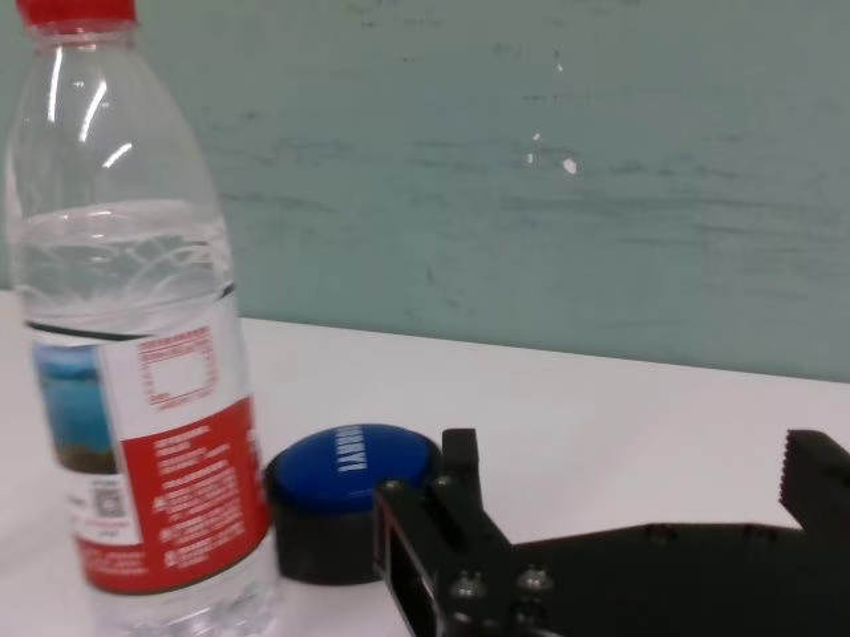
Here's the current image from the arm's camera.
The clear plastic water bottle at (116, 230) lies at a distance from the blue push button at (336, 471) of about 13.6 cm.
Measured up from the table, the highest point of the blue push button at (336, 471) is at 4.2 cm.
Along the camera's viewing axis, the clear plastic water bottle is 22.8 cm out.
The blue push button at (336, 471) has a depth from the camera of 32.2 cm.
